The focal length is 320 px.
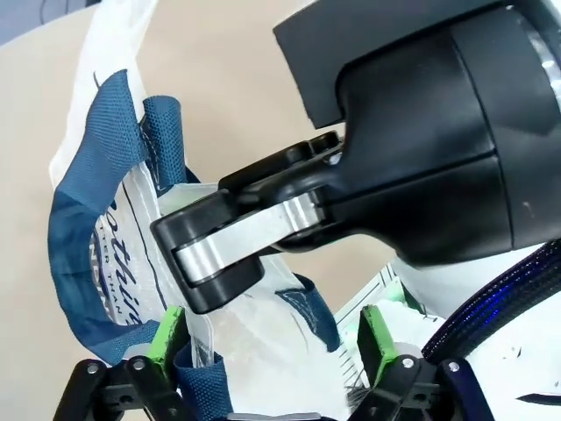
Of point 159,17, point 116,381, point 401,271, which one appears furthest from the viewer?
point 401,271

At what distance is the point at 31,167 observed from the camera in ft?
0.966

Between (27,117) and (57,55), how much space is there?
0.087m

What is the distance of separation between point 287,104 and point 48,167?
36.7 centimetres

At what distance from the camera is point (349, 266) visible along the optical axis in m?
0.583

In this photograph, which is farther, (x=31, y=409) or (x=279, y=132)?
(x=279, y=132)

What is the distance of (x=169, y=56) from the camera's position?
385 mm

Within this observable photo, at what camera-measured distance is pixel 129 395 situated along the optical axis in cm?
8.6

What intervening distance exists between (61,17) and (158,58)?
155 mm

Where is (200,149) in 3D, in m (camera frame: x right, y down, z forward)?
(-0.099, -0.092, 0.417)

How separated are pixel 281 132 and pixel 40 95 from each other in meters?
0.358

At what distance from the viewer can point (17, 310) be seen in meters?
0.280

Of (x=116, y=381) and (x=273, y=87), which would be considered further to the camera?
(x=273, y=87)

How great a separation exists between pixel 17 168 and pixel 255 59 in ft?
1.247

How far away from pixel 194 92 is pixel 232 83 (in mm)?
65

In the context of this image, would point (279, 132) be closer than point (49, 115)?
No

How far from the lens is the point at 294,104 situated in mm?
507

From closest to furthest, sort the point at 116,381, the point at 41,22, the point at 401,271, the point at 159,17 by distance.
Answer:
the point at 116,381 < the point at 41,22 < the point at 159,17 < the point at 401,271

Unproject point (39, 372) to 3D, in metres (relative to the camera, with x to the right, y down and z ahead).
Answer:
(-0.294, 0.194, 0.287)

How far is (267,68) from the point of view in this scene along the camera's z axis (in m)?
0.478

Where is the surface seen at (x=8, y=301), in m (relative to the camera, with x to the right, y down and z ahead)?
(-0.315, 0.100, 0.274)

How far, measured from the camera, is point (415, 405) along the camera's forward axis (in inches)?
3.44

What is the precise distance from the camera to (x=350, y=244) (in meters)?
0.585
